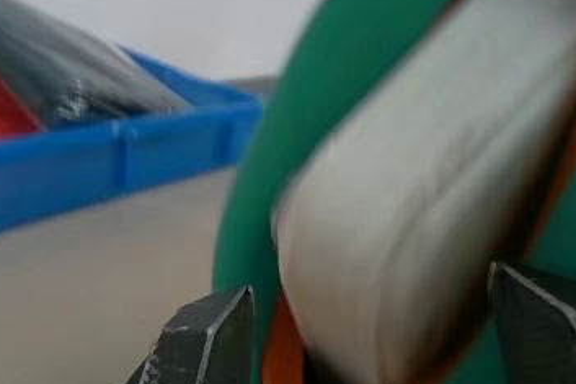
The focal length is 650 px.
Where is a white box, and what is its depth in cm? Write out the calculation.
Position in the image: (447, 165)
Endpoints: (351, 114), (518, 210)
Size in pixels = √((518 - 351)² + (210 - 114)²) = 193 px
Actual size ≈ 2.9 cm
Distance from the camera = focal length · actual size / size in pixels = 650 · 2.9 / 193 = 9.8 cm
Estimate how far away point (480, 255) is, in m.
0.10
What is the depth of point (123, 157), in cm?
41.5
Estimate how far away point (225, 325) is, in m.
0.08
